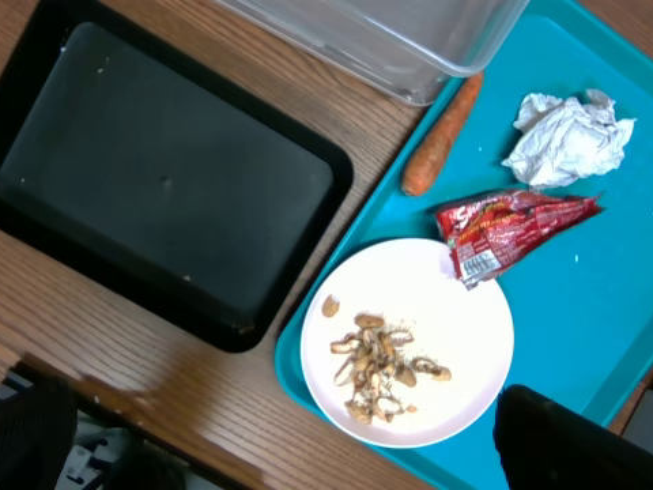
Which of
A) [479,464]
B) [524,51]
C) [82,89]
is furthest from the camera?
[479,464]

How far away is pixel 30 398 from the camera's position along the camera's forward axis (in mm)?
76

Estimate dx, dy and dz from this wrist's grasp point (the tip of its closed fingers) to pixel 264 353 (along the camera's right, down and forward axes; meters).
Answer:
(-0.046, 0.062, 0.294)

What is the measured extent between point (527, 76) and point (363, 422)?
1.097 feet

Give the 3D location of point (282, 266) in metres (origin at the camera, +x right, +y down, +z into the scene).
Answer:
(-0.039, 0.018, 0.383)

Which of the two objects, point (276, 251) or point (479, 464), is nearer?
point (276, 251)

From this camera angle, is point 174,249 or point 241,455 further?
point 241,455

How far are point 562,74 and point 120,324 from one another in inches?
17.38

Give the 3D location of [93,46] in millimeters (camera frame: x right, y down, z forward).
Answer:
(-190, -161, 341)

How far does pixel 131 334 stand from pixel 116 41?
24.4 centimetres

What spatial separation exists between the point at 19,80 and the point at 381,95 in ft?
0.968

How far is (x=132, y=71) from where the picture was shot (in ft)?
1.142

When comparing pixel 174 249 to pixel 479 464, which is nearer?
pixel 174 249

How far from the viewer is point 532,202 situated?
37.9cm

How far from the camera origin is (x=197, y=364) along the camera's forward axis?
15.00 inches

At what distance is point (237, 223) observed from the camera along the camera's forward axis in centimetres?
37.3

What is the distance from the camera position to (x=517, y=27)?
15.42 inches

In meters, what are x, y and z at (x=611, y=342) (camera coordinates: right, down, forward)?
(0.265, 0.091, 0.436)

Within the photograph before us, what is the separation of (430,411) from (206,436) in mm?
204

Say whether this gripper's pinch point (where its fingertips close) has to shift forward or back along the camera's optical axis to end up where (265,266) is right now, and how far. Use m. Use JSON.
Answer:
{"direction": "forward", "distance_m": 0.286}

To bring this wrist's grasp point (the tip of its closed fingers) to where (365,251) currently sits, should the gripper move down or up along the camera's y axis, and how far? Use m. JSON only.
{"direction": "up", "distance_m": 0.029}

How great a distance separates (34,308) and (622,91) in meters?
0.546

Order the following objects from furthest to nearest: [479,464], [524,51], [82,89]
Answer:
[479,464] > [524,51] > [82,89]

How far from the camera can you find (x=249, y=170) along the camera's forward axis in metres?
0.370

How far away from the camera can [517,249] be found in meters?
0.382

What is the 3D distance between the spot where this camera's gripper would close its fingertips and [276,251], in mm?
290

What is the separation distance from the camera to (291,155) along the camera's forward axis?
0.374 meters
